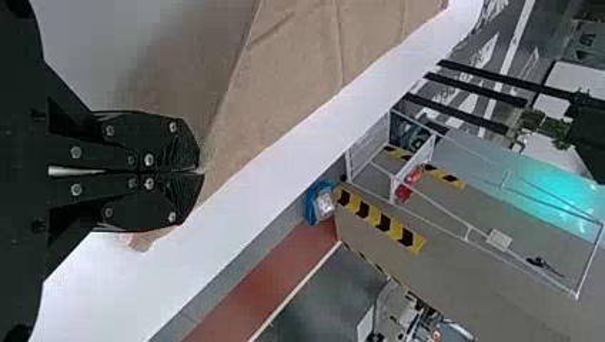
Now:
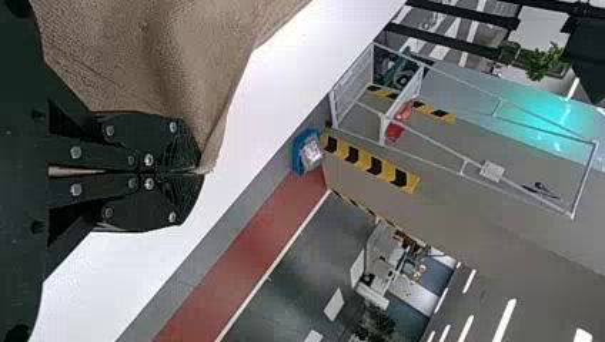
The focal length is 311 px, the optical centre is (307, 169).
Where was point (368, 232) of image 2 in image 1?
[379, 289]
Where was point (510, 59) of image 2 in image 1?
[533, 126]
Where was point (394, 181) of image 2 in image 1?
[401, 240]
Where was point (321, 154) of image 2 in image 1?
[333, 206]
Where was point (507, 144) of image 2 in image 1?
[515, 215]
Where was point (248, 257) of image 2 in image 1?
[254, 299]
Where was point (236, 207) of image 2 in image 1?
[247, 249]
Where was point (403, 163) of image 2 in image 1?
[410, 223]
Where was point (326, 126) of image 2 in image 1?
[340, 180]
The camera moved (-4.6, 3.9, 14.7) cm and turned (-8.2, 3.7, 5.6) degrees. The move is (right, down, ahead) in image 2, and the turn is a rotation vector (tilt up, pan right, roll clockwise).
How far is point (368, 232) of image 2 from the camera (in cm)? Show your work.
Same point in image 1: (379, 289)
Lens distortion: small
Without the rotation = (379, 289) rotated by (8.2, -3.7, -5.6) degrees = (364, 233)
Disparity in x = 364 - 368 = -4 px, too small to triangulate
Depth ~ 647.5 cm
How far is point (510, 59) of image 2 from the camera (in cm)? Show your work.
Same point in image 1: (533, 126)
Lens distortion: small
Without the rotation = (533, 126) rotated by (8.2, -3.7, -5.6) degrees = (504, 61)
Disparity in x = 504 - 510 = -6 px, too small to triangulate
Depth ~ 911.1 cm
